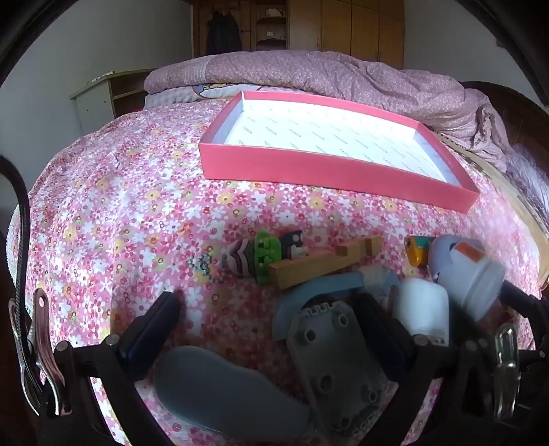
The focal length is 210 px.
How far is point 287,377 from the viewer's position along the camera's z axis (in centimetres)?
8.4

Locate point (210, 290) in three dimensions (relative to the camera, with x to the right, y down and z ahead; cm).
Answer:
(-3.1, 3.1, 11.2)

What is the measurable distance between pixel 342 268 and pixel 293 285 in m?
0.03

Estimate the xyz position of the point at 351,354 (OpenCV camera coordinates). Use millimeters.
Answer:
(39, 54, 78)

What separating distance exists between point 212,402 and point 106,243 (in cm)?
13.6

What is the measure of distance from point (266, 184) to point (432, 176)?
0.685 feet

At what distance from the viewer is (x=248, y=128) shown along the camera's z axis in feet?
0.74

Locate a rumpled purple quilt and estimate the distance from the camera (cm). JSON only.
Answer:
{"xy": [343, 75], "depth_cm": 56.4}

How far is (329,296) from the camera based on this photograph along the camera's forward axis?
0.324ft

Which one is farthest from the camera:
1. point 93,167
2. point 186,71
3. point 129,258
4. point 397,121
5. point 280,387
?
point 186,71

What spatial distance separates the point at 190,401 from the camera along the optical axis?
0.06 m

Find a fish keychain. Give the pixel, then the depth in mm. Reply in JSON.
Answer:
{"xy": [247, 257], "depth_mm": 109}

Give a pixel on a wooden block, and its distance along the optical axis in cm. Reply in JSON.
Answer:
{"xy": [323, 261], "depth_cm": 10.5}

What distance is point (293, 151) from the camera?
13.7cm

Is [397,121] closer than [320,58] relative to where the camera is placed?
Yes

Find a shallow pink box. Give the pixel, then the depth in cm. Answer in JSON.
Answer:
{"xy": [329, 172], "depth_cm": 14.8}

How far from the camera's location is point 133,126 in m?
0.32

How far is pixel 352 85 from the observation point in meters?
0.56

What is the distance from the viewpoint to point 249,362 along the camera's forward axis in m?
0.09

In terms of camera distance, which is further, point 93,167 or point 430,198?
point 93,167

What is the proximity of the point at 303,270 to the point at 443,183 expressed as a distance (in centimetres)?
15.6

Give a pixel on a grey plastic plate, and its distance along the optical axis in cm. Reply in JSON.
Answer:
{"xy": [333, 357], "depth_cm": 7.7}
